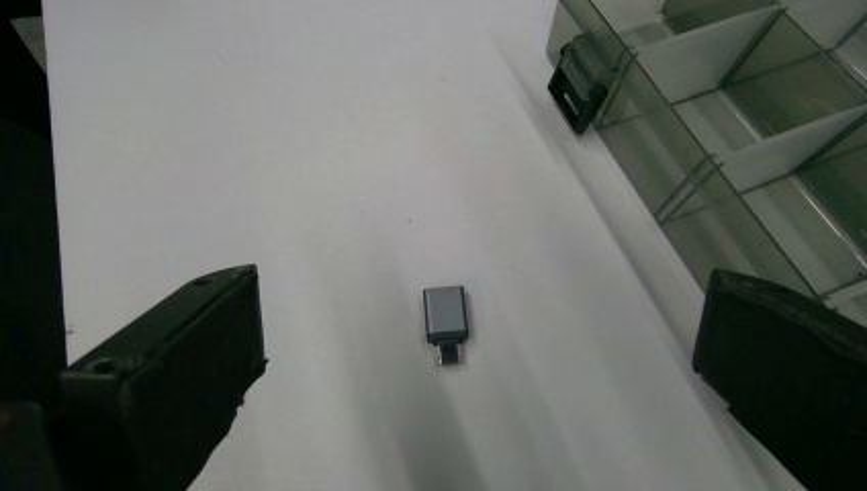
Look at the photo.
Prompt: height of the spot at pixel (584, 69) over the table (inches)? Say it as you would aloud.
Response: One inch

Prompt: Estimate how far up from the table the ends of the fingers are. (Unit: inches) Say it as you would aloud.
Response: Two inches

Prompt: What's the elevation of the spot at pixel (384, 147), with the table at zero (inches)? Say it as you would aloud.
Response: Zero inches

